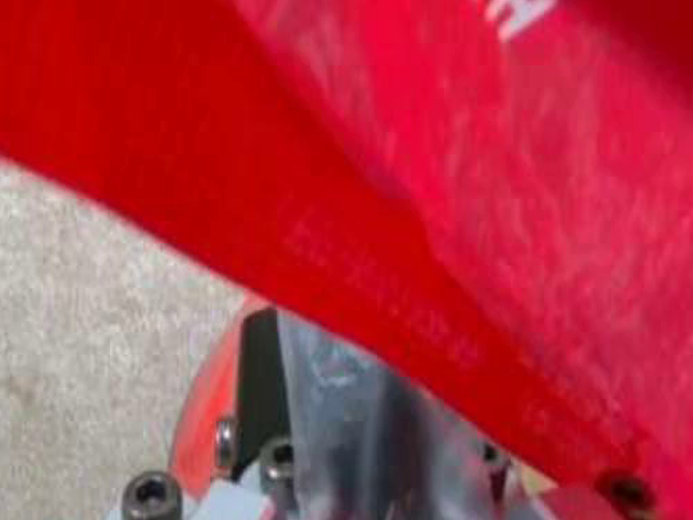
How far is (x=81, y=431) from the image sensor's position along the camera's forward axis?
405mm

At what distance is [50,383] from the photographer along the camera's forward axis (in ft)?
1.36

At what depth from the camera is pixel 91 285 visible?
457mm

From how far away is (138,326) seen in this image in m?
0.45

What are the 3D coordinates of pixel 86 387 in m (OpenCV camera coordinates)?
(-0.167, 0.061, 0.420)

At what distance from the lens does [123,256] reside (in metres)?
0.48

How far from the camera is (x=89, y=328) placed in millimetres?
440

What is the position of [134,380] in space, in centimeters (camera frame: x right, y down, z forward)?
(-13.9, 5.9, 43.3)

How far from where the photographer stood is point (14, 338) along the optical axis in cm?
42.0

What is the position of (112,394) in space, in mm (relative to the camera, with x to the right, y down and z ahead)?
(-151, 65, 424)

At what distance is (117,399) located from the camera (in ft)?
1.39

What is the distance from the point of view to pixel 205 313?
0.48 metres
